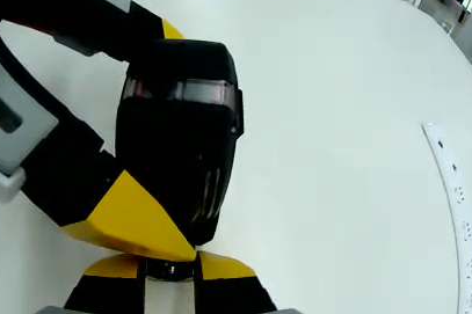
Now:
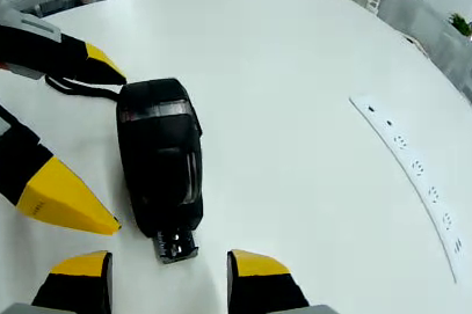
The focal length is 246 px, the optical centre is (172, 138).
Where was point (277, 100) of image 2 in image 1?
[345, 106]
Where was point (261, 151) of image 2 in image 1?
[314, 166]
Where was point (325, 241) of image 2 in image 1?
[349, 299]
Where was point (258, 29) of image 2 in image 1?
[335, 19]
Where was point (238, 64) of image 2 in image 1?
[308, 52]
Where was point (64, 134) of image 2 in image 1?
[87, 93]
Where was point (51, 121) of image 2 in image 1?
[78, 74]
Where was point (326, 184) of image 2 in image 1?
[374, 229]
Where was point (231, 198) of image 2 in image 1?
[261, 219]
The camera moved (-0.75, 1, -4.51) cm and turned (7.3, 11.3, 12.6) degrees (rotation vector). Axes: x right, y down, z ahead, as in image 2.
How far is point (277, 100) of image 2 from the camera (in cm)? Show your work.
Match in image 1: (345, 106)
Lens distortion: too large to triangulate
Estimated depth ~ 25.9 cm
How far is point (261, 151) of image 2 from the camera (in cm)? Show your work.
Match in image 1: (314, 166)
Lens distortion: too large to triangulate
Estimated depth ~ 21.4 cm
